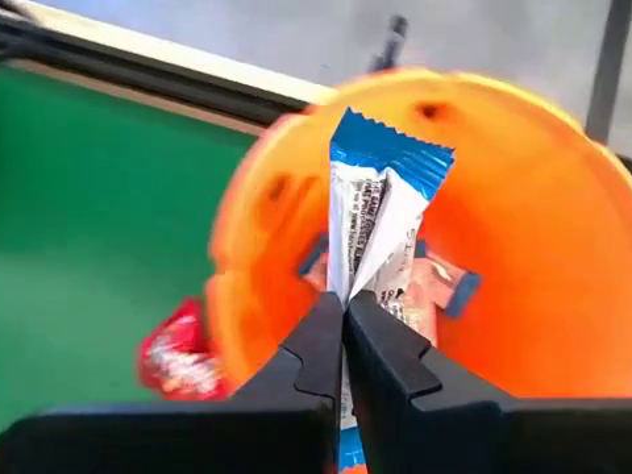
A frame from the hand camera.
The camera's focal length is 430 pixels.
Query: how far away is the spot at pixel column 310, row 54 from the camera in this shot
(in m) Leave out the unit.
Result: 1.231
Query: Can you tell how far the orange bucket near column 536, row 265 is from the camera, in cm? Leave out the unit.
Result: 23.0
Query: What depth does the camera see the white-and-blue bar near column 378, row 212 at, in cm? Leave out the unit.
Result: 11.1
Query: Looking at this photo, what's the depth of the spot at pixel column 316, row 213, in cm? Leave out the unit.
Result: 27.0
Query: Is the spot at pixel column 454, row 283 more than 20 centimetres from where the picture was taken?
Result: yes
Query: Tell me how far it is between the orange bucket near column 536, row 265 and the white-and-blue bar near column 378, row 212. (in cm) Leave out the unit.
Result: 15.7
